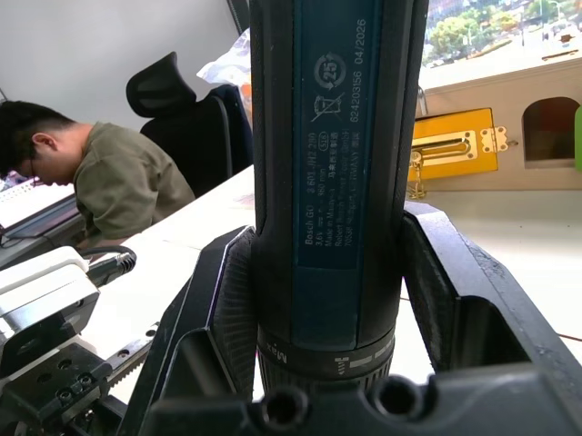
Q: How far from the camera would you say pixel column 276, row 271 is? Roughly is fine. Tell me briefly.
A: 0.08 m from the camera.
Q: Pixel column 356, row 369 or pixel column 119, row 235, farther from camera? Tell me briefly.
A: It's pixel column 119, row 235.
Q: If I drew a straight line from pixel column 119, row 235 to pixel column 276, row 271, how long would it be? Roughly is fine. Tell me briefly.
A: Somewhere around 0.94 m.
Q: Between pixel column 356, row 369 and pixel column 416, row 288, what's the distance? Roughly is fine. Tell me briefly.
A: They're about 0.03 m apart.
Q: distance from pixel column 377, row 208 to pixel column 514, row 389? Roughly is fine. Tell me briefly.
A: Roughly 0.04 m.
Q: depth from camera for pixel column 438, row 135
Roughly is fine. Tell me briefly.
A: Pixel column 438, row 135 sits about 0.36 m away.
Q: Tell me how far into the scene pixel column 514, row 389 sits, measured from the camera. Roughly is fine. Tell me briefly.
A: It's roughly 0.04 m from the lens.
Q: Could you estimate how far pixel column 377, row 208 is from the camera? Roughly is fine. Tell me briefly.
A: Roughly 0.07 m.
